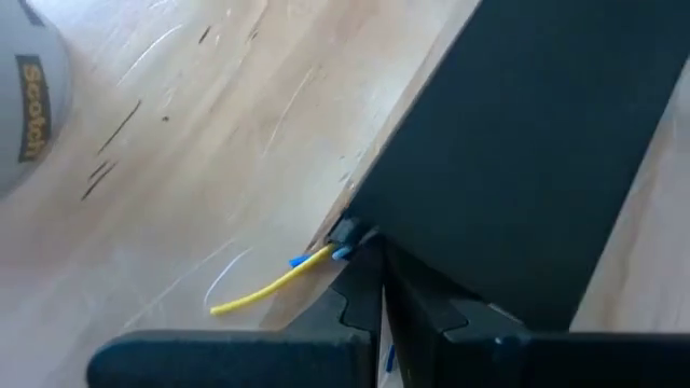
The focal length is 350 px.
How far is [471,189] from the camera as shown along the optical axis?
0.410 feet

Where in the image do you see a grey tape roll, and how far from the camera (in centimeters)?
[26, 119], 10.5 centimeters

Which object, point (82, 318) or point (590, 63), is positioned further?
point (590, 63)

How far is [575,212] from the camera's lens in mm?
127

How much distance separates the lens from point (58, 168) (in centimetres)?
11.5

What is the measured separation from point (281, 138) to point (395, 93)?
4.6 cm

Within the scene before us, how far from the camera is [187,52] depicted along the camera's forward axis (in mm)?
128

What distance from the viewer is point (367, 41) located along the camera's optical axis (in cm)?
13.6

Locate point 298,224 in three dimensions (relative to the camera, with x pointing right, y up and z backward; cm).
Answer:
(-1.7, -0.9, -11.9)

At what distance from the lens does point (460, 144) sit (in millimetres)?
128

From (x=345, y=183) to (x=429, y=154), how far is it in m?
0.032

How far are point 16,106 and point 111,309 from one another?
66 millimetres

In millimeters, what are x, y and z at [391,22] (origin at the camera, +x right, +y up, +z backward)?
(18, 70, -138)

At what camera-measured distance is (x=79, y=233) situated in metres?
0.112

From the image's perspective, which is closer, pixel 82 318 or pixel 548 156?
pixel 82 318

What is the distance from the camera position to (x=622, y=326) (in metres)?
0.124

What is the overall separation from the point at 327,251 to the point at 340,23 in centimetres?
8.8

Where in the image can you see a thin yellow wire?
(264, 290)
